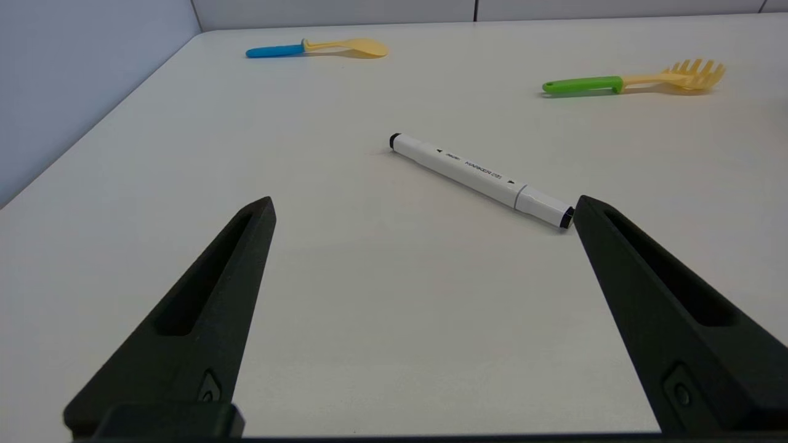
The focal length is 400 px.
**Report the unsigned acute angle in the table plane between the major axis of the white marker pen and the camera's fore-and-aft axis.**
46°.

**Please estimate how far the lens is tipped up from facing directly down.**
48°.

